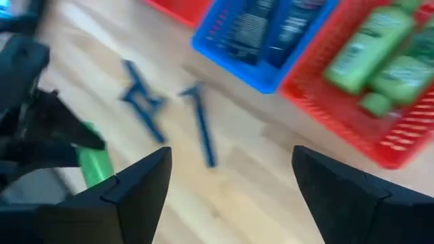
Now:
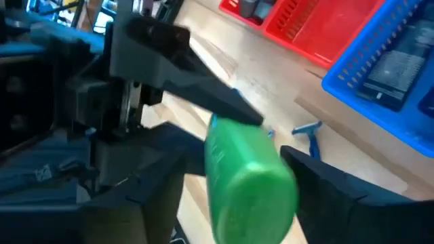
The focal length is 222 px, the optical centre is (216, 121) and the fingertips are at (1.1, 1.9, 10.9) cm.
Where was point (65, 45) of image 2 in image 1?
out of view
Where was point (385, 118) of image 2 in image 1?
[246, 71]
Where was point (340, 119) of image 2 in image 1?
[216, 78]
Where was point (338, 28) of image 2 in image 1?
out of view
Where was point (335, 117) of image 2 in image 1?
[212, 77]
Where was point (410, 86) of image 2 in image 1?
[262, 43]
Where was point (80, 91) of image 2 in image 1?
out of view
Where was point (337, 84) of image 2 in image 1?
[206, 44]
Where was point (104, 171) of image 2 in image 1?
out of view
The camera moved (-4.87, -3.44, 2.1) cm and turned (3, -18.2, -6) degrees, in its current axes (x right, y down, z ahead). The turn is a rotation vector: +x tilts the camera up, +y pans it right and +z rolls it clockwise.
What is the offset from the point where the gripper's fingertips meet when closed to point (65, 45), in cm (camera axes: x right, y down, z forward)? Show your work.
Same point in image 1: out of view, so can't triangulate
Depth ≈ 11.9 cm
Right of the camera = (x − centre x) × depth ÷ focal length = (65 − 216) × 11.9 ÷ 222 = -8.1 cm
Down from the camera = (y − centre y) × depth ÷ focal length = (45 − 121) × 11.9 ÷ 222 = -4.1 cm
Offset = (right, down, depth) − fingertips = (-8.1, -4.1, 11.9) − (1.1, 1.9, 10.9) = (-9.2, -6.0, 1.0) cm
Would closing now pinch that exact spot? no
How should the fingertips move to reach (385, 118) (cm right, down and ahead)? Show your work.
Same point in image 1: (246, 71)
Lens distortion: small
With the camera's turn undone = (246, 71) rotated by (-3, 18.2, 6) degrees = (328, 86)
Disparity in x = 328 − 385 = -57 px
Pixels from centre = 328 − 216 = 112 px
Depth = (focal length × move right − pixels from centre × move ahead) ÷ disparity = (222 × (-4.87) − 112 × 2.1) ÷ (-57) = (-1081.14 − 235.2) ÷ (-57) = -1316.34 ÷ (-57) = 23.1 cm
Right of the camera ≈ 17.9 cm
Down from the camera ≈ -0.3 cm
Offset = (right, down, depth) − fingertips = (17.9, -0.3, 23.1) − (1.1, 1.9, 10.9) = (16.8, -2.2, 12.2) cm
Would closing now pinch that exact spot? no
